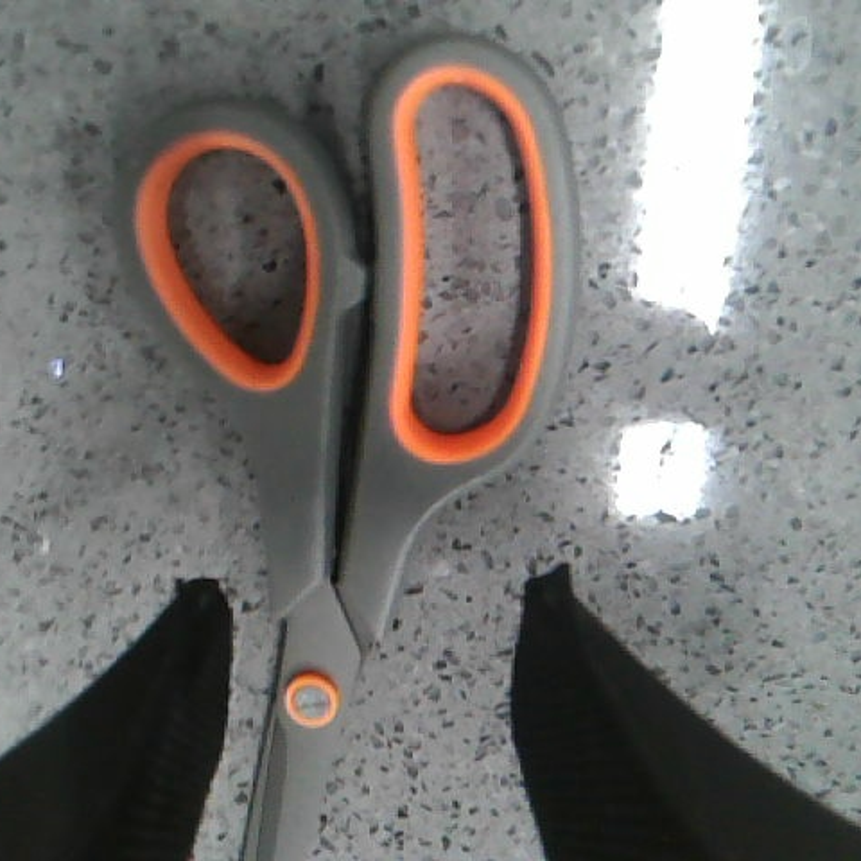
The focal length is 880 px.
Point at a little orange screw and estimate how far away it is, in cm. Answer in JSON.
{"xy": [313, 702], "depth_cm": 17.1}
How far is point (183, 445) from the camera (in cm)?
17.0
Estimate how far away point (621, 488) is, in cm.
16.2
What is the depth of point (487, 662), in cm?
17.5
